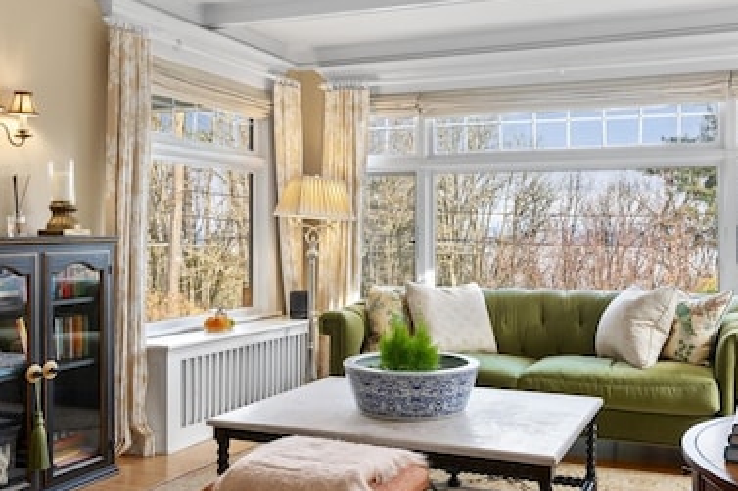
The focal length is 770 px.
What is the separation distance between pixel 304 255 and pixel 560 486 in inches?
113

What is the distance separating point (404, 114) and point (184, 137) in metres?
1.58

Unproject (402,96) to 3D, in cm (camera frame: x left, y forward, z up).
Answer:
(-25, 563, 108)

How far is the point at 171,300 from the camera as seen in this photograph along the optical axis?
4841 mm

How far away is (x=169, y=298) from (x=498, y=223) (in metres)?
2.27

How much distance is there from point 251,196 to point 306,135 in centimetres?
65

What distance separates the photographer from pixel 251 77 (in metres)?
5.43

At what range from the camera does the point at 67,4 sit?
4039mm

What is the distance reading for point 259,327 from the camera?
505 cm

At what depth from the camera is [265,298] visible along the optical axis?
5638 mm

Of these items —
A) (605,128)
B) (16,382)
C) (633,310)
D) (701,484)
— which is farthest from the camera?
(605,128)

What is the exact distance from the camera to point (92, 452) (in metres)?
3.83

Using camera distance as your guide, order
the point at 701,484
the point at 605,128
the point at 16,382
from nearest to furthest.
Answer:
the point at 701,484
the point at 16,382
the point at 605,128

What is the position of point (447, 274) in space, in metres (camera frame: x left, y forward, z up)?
(-0.58, 5.61, -0.21)

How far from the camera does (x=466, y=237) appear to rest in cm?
555

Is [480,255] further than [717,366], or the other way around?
[480,255]

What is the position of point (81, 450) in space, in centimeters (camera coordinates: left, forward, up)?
(135, 379, -98)

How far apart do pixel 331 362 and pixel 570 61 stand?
2486mm

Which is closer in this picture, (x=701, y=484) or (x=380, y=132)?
(x=701, y=484)

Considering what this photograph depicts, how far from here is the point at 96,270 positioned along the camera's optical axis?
3.83m

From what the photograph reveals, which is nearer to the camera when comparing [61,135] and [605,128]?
[61,135]

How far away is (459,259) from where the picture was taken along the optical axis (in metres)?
5.57

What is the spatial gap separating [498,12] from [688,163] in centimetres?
156
